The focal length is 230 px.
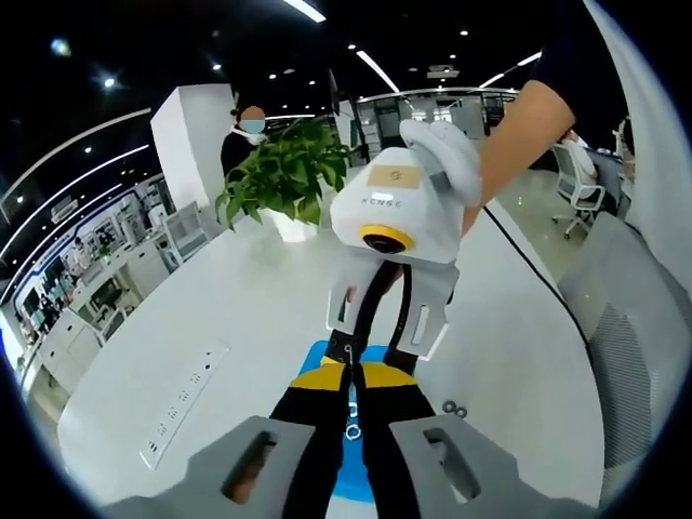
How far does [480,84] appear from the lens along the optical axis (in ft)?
12.288

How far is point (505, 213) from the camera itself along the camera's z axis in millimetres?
539

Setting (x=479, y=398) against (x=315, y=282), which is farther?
(x=315, y=282)

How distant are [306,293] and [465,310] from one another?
0.290 meters

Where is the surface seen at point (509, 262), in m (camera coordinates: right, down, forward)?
(0.313, 0.004, 0.370)

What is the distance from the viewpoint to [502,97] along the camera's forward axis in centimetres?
369.0

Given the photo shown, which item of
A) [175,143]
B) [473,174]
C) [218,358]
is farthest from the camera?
[175,143]

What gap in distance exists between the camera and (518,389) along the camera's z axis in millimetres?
179

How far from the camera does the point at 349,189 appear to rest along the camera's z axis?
10.5 centimetres

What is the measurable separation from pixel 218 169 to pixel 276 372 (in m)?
3.167

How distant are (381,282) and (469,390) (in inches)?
7.19

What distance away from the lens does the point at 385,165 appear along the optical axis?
102 millimetres

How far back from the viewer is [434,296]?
5.58 inches

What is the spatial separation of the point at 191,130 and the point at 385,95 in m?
4.680

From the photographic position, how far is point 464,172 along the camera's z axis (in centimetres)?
9.1

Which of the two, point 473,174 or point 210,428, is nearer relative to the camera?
point 473,174

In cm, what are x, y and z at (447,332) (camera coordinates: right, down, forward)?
(13.5, 10.1, 28.7)

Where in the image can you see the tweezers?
[354, 409]
